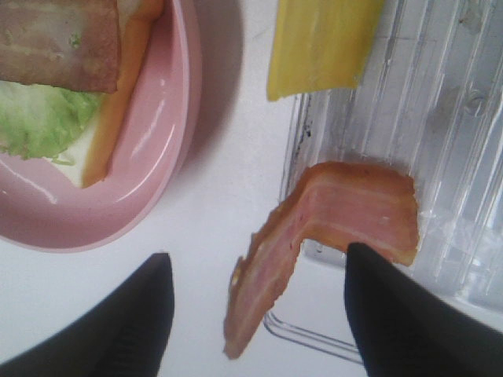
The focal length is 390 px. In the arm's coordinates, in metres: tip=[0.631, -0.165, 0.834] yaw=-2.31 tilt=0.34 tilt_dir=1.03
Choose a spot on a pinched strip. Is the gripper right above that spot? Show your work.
Pinched strip: pixel (343, 203)
Going straight down, the gripper lands at: (252, 275)
Gap right in the image ≈ 0.019 m
Gap up in the image ≈ -0.009 m (as if seen from straight overhead; perspective puts the point's pixel above the landing spot)
Image right, in the arm's axes = (cos(yaw), sin(yaw)) = (cos(-2.31), sin(-2.31)) = (-0.674, -0.739)
Image up, in the arm's axes = (-sin(yaw), cos(yaw)) = (0.739, -0.674)
Move = gap right · image right + gap up · image up = 0.019 · (-0.674, -0.739) + (-0.009) · (0.739, -0.674) = (-0.019, -0.008) m
Goal = tip + move = (0.631, -0.165) + (-0.019, -0.008) = (0.612, -0.173) m
Length of the move = √((-0.019)² + (-0.008)²) = 0.021 m
Lined up (within 0.02 m)? 0.021 ≥ 0.02, so no
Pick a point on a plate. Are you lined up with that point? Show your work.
Plate: pixel (48, 215)
Going straight down, the gripper lands at: (252, 275)
Gap right in the image ≈ -0.149 m
Gap up in the image ≈ -0.045 m (as if seen from straight overhead; perspective puts the point's pixel above the landing spot)
Image right, in the arm's axes = (cos(yaw), sin(yaw)) = (cos(-2.31), sin(-2.31)) = (-0.674, -0.739)
Image up, in the arm's axes = (-sin(yaw), cos(yaw)) = (0.739, -0.674)
Move = gap right · image right + gap up · image up = -0.149 · (-0.674, -0.739) + (-0.045) · (0.739, -0.674) = (0.067, 0.140) m
Goal = tip + move = (0.631, -0.165) + (0.067, 0.140) = (0.698, -0.025) m
Length of the move = √(0.067² + 0.140²) = 0.155 m
Lined up (within 0.02 m)? 0.155 ≥ 0.02, so no
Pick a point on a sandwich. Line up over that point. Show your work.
Sandwich: pixel (72, 54)
Going straight down, the gripper lands at: (252, 275)
Gap right in the image ≈ -0.102 m
Gap up in the image ≈ 0.052 m
Image right, in the arm's axes = (cos(yaw), sin(yaw)) = (cos(-2.31), sin(-2.31)) = (-0.674, -0.739)
Image up, in the arm's axes = (-sin(yaw), cos(yaw)) = (0.739, -0.674)
Move = gap right · image right + gap up · image up = -0.102 · (-0.674, -0.739) + 0.052 · (0.739, -0.674) = (0.107, 0.040) m
Goal = tip + move = (0.631, -0.165) + (0.107, 0.040) = (0.738, -0.125) m
Length of the move = √(0.107² + 0.040²) = 0.114 m
Already lined up (within 0.02 m)? 0.114 ≥ 0.02, so no
